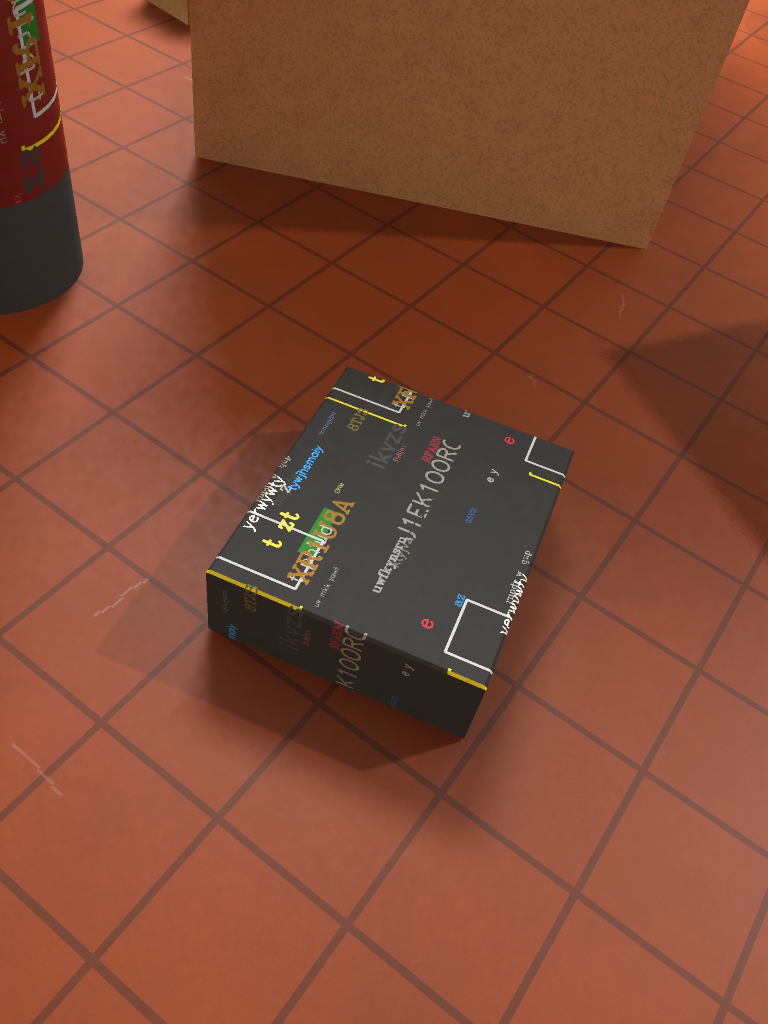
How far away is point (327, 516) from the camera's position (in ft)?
0.763

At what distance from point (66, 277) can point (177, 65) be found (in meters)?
0.182

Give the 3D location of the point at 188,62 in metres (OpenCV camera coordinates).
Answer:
(-0.097, -0.222, 0.438)

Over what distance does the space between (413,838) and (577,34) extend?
0.931ft

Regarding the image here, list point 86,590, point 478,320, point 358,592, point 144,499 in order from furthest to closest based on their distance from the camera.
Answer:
point 478,320
point 144,499
point 86,590
point 358,592

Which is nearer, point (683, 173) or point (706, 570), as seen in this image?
point (706, 570)

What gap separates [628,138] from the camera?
0.350 metres

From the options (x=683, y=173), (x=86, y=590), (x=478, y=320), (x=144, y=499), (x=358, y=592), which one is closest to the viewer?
(x=358, y=592)

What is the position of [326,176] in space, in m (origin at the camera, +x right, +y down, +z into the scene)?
(-0.025, -0.145, 0.382)

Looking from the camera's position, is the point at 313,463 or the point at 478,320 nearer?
the point at 313,463

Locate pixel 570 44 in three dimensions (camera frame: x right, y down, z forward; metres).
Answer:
(0.069, -0.172, 0.327)

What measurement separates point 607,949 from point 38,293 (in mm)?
266

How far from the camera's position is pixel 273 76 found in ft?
1.159

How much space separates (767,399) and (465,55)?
0.172 m

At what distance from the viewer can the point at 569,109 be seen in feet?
1.131

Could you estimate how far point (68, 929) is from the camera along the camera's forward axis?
18.8cm

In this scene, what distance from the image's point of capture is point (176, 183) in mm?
370

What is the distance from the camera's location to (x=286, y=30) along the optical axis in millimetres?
339

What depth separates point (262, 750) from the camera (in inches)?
8.60

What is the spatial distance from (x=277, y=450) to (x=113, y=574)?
0.218 feet

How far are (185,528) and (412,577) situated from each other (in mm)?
75

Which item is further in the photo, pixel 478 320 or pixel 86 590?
pixel 478 320

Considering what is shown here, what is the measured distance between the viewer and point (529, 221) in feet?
1.257
